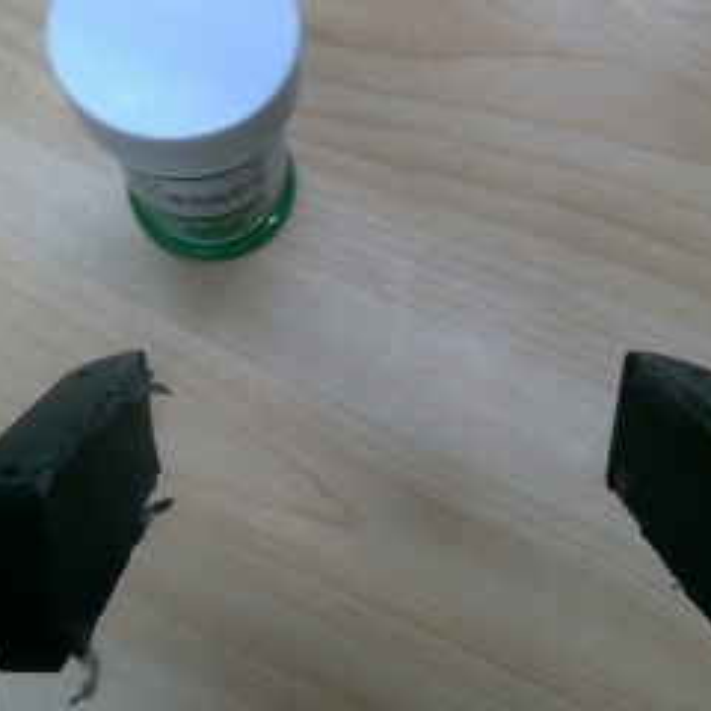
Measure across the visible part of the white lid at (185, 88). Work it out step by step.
Actual size ≈ 3.5 cm
Edges: (66, 88), (294, 88)
Size in pixels = 294 - 66 = 228 px
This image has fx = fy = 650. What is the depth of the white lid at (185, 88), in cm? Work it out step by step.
Distance from the camera = focal length · actual size / size in pixels = 650 · 3.5 / 228 = 10.0 cm
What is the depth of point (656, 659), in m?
0.135
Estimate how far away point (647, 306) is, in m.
0.152
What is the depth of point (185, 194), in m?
0.118
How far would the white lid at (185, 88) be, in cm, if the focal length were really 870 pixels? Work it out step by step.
Distance from the camera = focal length · actual size / size in pixels = 870 · 3.5 / 228 = 13.4 cm
